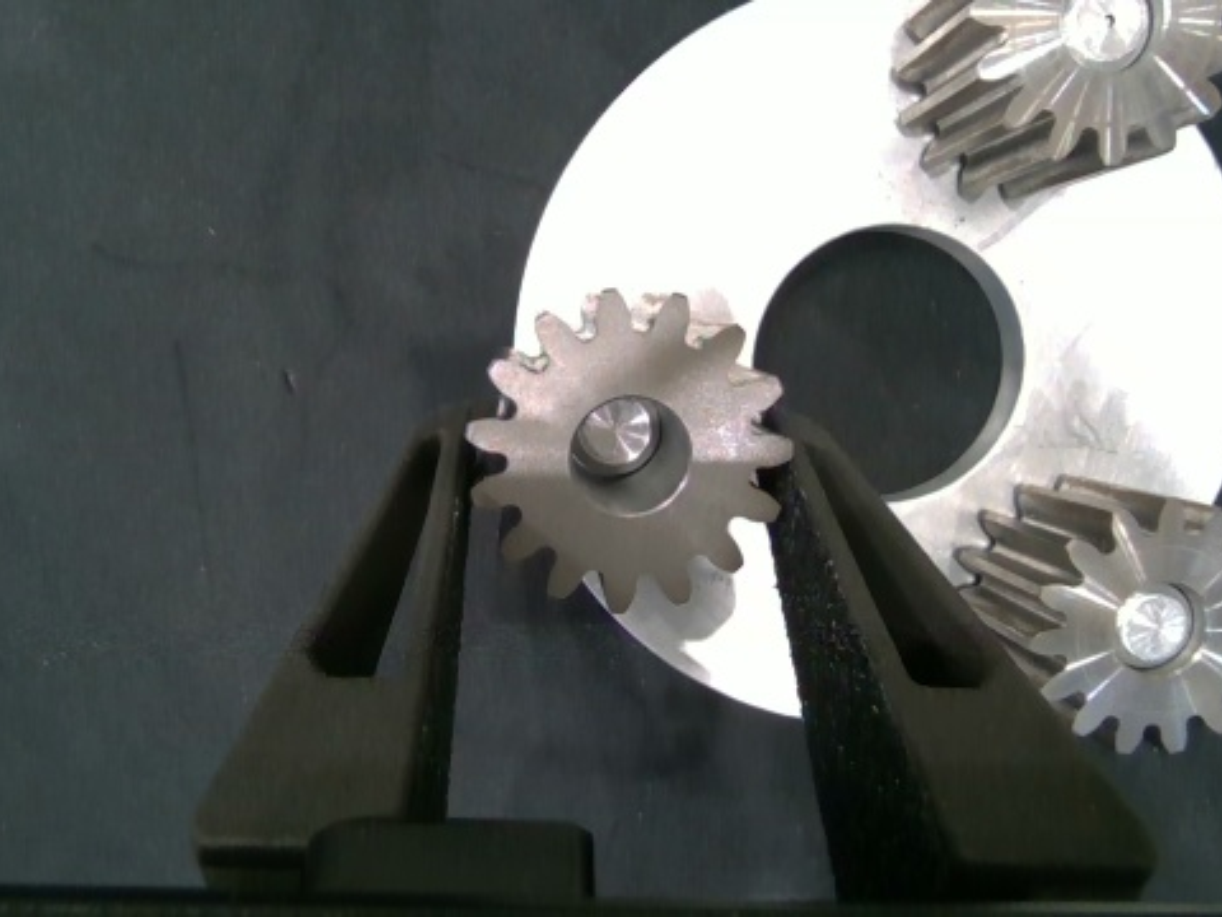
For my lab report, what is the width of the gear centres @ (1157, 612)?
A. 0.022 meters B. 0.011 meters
B
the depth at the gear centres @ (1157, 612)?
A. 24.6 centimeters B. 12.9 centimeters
B
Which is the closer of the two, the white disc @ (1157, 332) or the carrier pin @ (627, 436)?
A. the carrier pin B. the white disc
A
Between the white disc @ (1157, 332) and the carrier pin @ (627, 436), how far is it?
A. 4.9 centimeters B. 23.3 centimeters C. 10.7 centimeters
C
